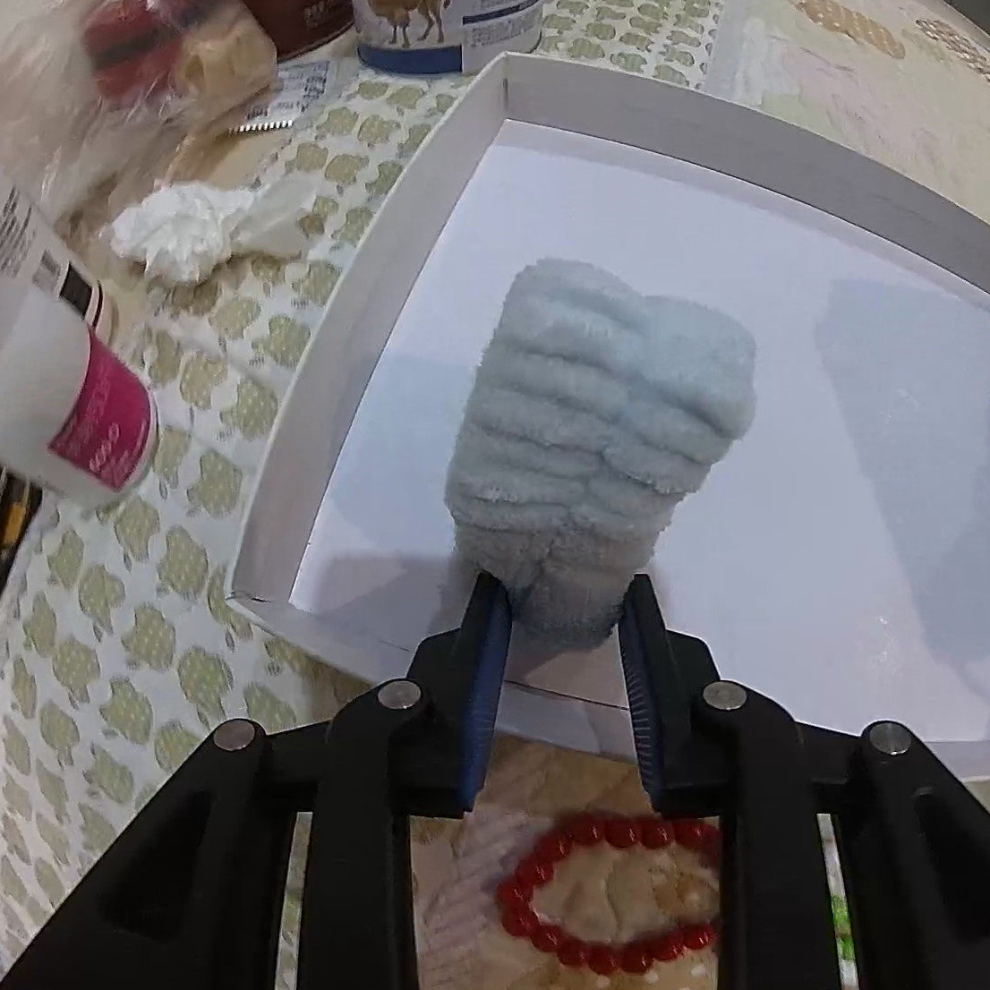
Measure the width of the fluffy light-blue scrunchie at [601, 441] from the image. Report lengths in centimetres. Tell me briefly. About 4 centimeters, judging by the image.
Need the farther of the fluffy light-blue scrunchie at [601, 441] and the white box at [354, 352] from the camera. Tell me briefly. The white box is deeper.
What distance is the crumpled tissue at [180, 231] from the camera at in centimetres? Tell me briefly. 14 centimeters, roughly.
